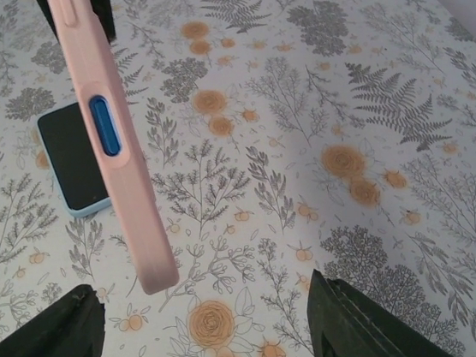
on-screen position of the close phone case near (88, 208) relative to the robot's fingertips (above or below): above
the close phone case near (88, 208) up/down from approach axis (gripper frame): down: 4.7 in
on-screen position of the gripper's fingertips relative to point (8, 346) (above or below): above
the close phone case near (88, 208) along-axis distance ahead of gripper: 9.6 in
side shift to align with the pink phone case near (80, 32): left: 1.6 in
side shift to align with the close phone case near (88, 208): left: 4.9 in
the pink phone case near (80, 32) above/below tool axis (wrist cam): up: 2.5 in
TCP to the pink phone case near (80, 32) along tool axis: 1.8 in
